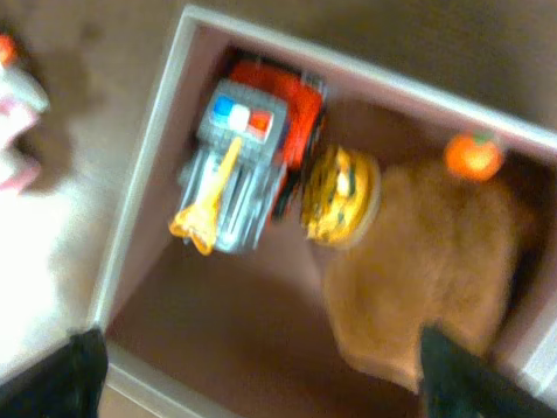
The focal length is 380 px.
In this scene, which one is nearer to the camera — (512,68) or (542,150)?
(542,150)

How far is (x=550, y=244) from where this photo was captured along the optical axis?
0.17 metres

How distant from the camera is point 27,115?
0.27 metres

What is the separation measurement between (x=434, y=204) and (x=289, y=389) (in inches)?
6.14

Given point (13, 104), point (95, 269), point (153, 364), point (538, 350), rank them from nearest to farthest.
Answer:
point (538, 350), point (153, 364), point (13, 104), point (95, 269)

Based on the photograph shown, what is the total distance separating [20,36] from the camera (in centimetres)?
28.1

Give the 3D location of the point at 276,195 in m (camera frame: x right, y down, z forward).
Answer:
(-0.002, -0.007, 0.210)

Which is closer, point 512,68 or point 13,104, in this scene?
point 512,68

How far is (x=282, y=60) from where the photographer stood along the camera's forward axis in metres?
0.19

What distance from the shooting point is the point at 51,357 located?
0.07m

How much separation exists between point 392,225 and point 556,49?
0.455ft

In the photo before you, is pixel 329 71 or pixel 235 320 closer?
pixel 329 71

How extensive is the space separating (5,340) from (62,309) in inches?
3.20

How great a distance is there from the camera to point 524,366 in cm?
16.1

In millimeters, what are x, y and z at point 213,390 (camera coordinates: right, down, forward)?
(-38, 106, 219)

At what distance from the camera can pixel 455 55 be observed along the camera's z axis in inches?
8.79

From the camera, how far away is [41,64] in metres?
0.28

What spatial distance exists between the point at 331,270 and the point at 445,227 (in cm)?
6.4

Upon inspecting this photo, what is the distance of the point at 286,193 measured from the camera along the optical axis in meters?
0.22

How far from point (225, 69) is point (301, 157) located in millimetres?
62

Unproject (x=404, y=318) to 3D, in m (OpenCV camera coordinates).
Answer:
(0.055, 0.048, 0.171)

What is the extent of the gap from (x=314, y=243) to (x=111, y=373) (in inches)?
5.68

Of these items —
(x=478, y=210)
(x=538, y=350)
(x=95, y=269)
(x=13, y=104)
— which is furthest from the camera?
(x=95, y=269)
